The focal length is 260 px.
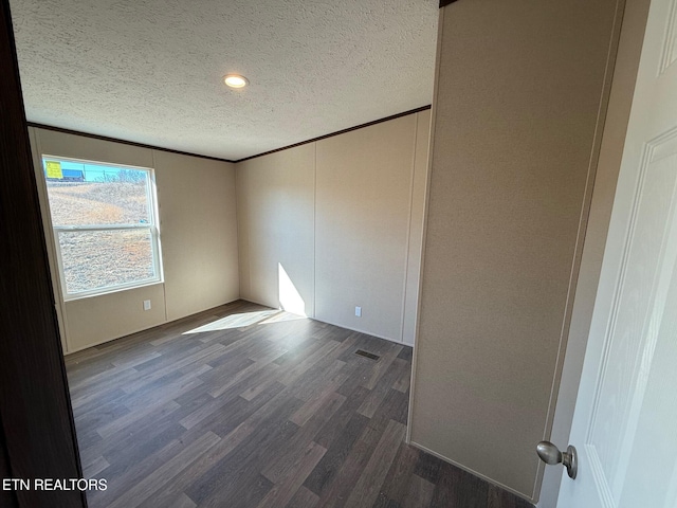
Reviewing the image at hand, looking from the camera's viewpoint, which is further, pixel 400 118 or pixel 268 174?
pixel 268 174

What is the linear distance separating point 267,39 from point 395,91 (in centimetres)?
113

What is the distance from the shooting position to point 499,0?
3.79 ft

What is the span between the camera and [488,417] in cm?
141

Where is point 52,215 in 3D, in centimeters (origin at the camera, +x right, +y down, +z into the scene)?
(-283, -38, 253)

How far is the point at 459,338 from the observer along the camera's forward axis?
1.43m

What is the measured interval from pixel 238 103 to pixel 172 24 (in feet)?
2.86

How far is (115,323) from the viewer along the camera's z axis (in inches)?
121

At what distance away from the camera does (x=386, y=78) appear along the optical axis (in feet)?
6.24

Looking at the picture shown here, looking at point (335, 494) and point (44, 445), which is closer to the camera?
point (44, 445)

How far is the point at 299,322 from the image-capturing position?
12.0 ft

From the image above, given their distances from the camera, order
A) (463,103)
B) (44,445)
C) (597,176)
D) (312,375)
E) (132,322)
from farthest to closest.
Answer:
(132,322), (312,375), (463,103), (597,176), (44,445)

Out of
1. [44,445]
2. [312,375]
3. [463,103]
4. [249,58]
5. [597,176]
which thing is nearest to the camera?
[44,445]

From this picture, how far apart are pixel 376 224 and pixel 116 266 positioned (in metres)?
3.17

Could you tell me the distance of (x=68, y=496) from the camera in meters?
0.61

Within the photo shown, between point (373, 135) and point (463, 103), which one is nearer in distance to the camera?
point (463, 103)

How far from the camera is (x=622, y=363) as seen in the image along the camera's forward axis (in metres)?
0.49

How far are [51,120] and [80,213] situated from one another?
2.92 feet

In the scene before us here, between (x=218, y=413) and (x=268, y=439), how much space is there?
499mm

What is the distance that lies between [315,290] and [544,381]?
276 centimetres

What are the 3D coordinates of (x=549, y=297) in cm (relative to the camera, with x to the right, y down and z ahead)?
(100, 21, 121)

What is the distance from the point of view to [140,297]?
3.28 m

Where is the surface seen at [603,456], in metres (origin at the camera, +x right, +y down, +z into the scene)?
(0.53, 0.40, 0.51)
